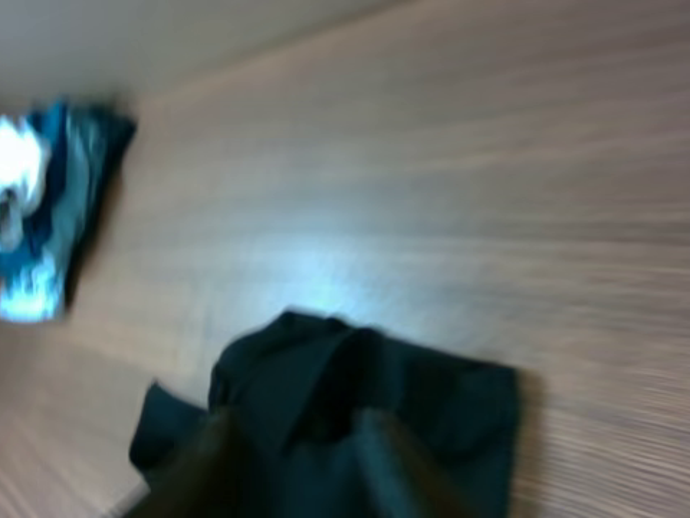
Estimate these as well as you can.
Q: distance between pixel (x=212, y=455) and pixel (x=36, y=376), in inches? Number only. 27.2
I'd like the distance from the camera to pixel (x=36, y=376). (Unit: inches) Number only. 24.2
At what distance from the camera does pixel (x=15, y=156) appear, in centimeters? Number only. 59.6
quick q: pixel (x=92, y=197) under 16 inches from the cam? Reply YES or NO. NO
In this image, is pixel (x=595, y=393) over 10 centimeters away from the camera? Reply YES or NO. YES
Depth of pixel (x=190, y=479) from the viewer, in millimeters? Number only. 64
